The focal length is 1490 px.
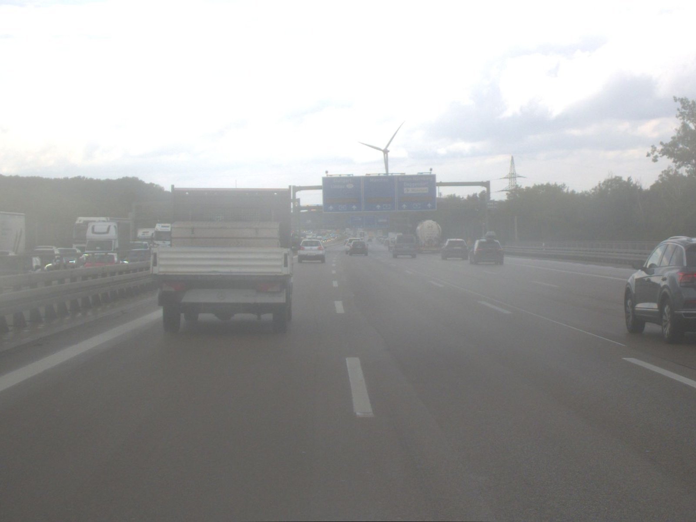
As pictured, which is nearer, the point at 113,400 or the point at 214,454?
the point at 214,454

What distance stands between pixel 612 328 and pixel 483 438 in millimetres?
13381

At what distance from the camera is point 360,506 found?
27.2 ft

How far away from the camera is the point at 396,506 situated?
27.0 feet

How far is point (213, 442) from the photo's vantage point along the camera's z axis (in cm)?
1079

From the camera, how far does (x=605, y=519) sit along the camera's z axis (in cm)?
797

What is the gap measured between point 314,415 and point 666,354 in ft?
25.2

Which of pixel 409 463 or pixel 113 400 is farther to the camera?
pixel 113 400

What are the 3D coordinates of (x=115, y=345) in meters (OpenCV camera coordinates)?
(-3.19, 1.15, 20.46)

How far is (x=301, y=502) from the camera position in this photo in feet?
27.8

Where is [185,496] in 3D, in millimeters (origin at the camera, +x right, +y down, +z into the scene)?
(-941, 1353, 8654)

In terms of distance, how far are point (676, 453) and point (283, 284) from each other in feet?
36.9

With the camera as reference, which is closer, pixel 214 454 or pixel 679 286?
pixel 214 454

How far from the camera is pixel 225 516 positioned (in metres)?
8.09

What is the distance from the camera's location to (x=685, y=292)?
19.7m

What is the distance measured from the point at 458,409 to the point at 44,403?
3.66 m

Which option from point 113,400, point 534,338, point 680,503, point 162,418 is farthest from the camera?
point 534,338

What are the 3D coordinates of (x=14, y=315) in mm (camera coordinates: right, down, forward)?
(-5017, 816, 22441)

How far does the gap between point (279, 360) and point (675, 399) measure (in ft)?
18.8

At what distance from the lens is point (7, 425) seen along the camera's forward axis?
1172 cm

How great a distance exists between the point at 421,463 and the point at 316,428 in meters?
1.93

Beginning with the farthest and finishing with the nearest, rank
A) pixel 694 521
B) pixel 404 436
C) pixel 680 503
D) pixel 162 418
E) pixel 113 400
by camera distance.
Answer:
pixel 113 400
pixel 162 418
pixel 404 436
pixel 680 503
pixel 694 521

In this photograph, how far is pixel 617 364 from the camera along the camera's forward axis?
17.3 meters
